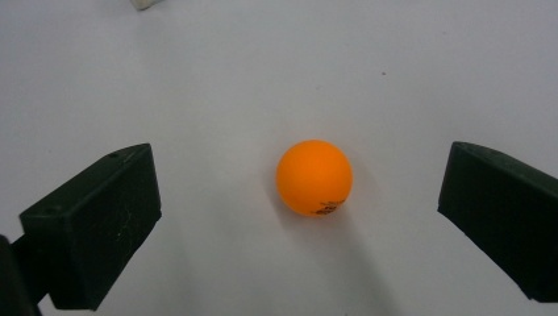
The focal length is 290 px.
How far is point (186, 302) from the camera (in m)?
0.152
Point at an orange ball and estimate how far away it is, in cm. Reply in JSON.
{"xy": [315, 174], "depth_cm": 13.7}
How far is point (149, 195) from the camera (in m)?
0.083
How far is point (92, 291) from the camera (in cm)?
6.1
